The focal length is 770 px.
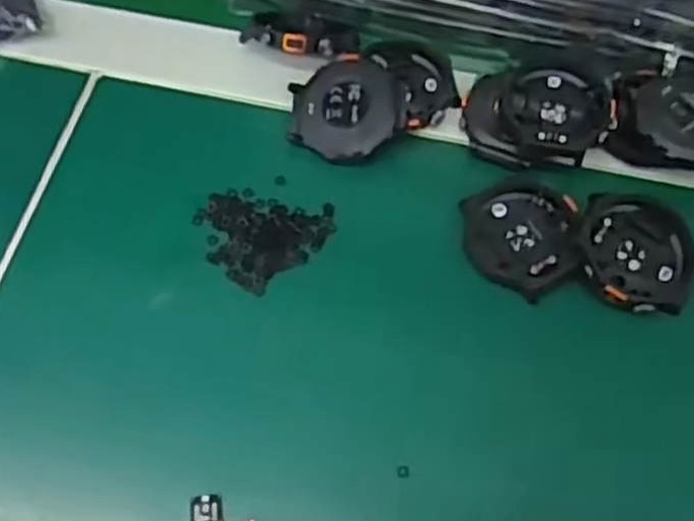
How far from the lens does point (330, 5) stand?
15.45 inches

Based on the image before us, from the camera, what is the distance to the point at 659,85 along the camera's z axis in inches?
13.46

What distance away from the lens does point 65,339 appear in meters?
0.314

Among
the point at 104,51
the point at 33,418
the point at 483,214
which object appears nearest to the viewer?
the point at 33,418

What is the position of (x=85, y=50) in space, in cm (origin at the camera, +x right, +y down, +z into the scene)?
(-12.7, -10.2, 38.2)

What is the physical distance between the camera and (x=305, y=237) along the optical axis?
333 millimetres

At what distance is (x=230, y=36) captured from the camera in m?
0.373

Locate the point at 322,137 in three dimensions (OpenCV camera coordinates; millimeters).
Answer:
(-11, -55, 346)

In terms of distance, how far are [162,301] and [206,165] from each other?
0.222ft

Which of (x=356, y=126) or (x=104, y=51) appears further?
(x=104, y=51)

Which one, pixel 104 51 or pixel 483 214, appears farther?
pixel 104 51

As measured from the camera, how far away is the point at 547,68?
0.352 meters

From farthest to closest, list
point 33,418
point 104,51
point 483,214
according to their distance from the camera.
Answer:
point 104,51 > point 483,214 > point 33,418

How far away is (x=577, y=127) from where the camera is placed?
13.40 inches

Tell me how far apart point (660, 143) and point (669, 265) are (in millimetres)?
53

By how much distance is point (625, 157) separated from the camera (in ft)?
1.128

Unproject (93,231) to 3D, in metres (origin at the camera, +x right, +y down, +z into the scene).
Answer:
(-0.108, -0.012, 0.337)

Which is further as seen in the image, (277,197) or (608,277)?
(277,197)

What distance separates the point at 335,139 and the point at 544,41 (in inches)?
4.42

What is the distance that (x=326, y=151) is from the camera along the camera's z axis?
34.4 cm

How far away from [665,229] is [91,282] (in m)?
0.242

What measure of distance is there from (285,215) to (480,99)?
0.346 feet

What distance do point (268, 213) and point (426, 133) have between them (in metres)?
0.082
